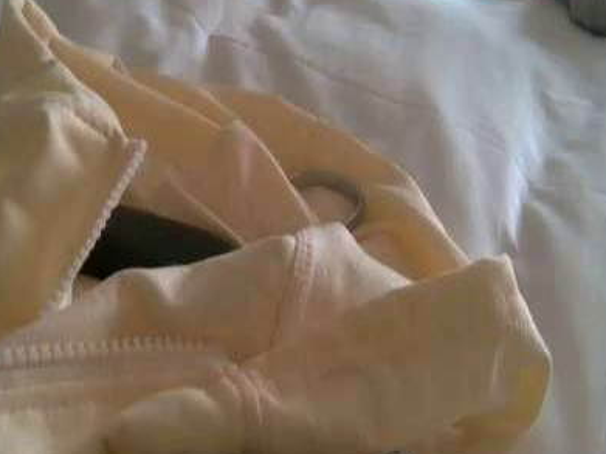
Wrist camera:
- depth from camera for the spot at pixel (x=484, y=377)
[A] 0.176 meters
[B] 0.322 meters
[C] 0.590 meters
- [A] 0.176 meters
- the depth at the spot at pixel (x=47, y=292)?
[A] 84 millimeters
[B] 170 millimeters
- [B] 170 millimeters
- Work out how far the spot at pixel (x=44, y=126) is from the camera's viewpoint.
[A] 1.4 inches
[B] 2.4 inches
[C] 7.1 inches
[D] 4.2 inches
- [C] 7.1 inches
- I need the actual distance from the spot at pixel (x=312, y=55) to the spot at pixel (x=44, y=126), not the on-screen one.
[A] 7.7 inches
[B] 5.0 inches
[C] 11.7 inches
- [C] 11.7 inches
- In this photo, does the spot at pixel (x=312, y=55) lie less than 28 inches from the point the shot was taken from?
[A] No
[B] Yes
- [B] Yes
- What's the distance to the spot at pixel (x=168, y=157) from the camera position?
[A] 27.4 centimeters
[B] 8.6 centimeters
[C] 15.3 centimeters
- [A] 27.4 centimeters
